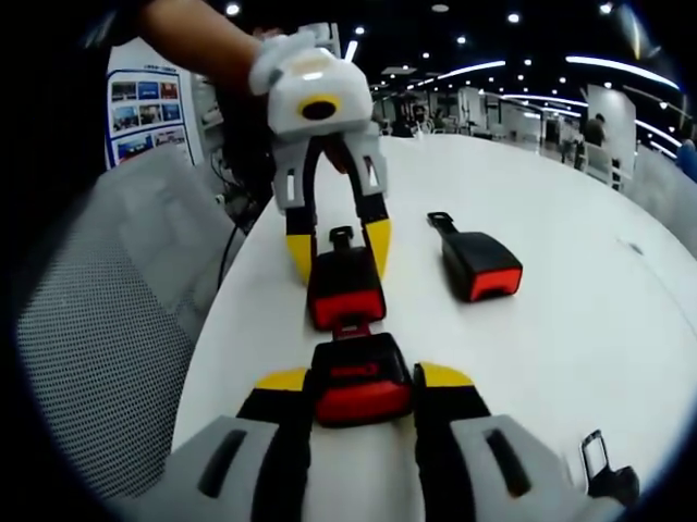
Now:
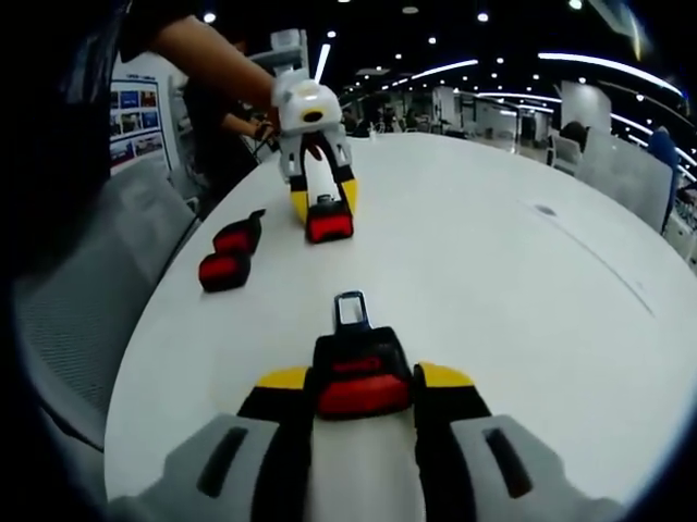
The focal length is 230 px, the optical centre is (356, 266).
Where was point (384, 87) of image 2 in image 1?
[410, 87]
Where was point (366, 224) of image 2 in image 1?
hidden
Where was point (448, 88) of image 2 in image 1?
[473, 89]
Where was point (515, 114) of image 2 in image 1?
[539, 117]
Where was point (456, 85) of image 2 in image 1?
[482, 86]
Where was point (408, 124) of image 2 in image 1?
[436, 125]
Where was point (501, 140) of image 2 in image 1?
[526, 143]
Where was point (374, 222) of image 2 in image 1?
hidden
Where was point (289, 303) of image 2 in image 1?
hidden
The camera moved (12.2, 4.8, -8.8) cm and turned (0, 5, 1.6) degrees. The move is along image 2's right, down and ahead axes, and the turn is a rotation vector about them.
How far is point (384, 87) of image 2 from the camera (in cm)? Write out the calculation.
Same point in image 1: (410, 87)
Lens distortion: too large to triangulate
Depth ≈ 471.1 cm
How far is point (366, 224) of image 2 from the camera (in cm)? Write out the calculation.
Same point in image 1: hidden, so can't triangulate
Depth ≈ 28.1 cm
